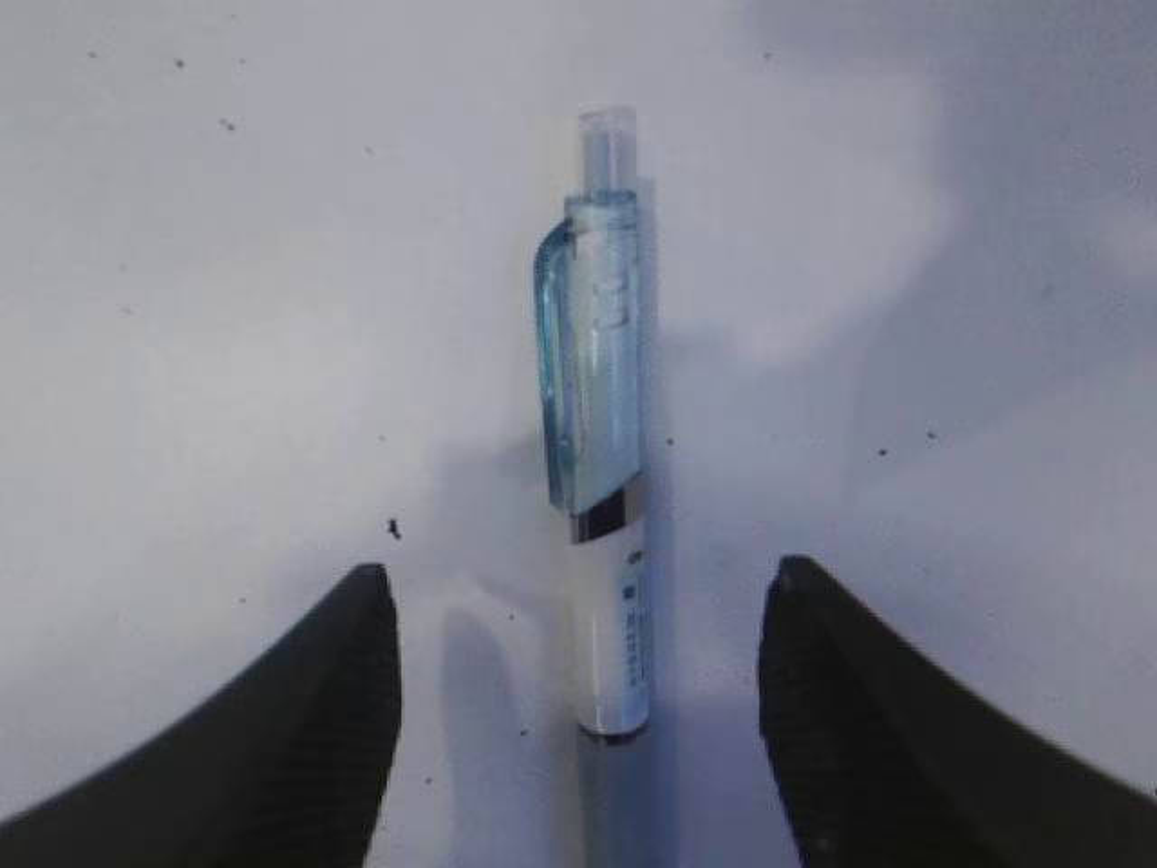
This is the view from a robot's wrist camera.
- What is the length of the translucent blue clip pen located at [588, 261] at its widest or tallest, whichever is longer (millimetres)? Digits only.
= 98
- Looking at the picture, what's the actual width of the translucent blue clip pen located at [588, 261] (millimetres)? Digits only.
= 15
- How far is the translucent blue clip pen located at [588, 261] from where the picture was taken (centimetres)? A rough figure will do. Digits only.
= 13
